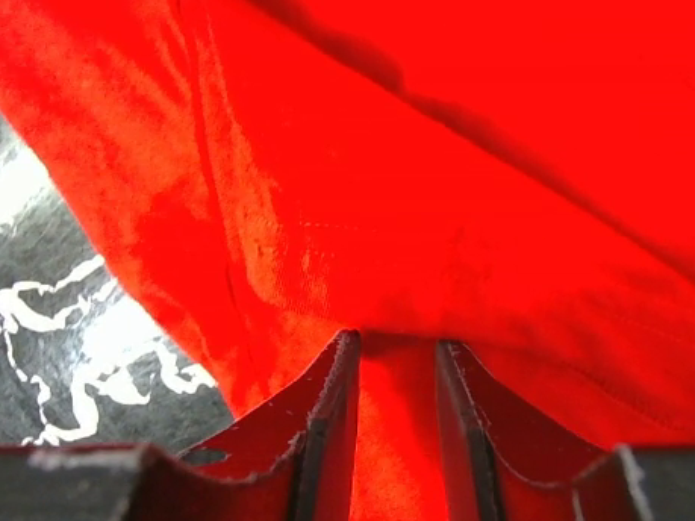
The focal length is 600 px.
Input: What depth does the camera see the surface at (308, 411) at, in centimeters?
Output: 9.5
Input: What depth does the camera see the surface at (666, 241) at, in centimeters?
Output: 12.6
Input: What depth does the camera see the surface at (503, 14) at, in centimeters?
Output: 12.2
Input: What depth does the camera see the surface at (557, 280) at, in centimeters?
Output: 13.3
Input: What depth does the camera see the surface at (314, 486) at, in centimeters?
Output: 7.7
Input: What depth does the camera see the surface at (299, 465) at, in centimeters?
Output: 7.5
